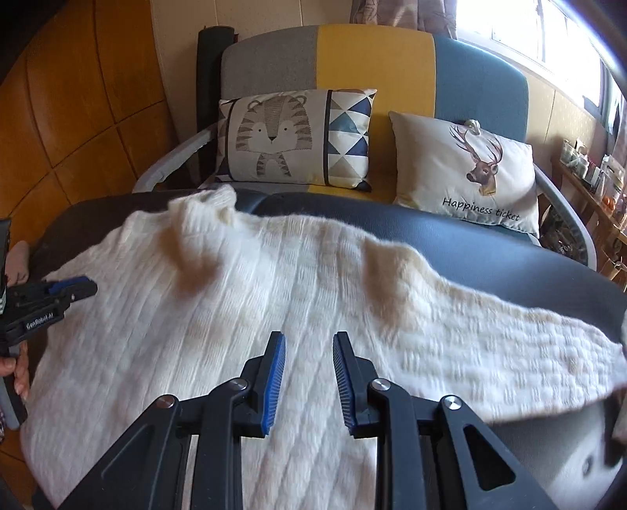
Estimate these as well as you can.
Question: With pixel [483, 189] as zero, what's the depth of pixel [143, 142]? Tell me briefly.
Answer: Roughly 376mm farther from the camera.

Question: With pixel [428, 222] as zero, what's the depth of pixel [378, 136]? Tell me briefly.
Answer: Roughly 346mm farther from the camera.

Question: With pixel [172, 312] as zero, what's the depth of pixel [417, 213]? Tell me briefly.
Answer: Roughly 112mm farther from the camera.

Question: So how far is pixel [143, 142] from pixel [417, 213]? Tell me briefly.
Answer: About 1278mm, straight-line.

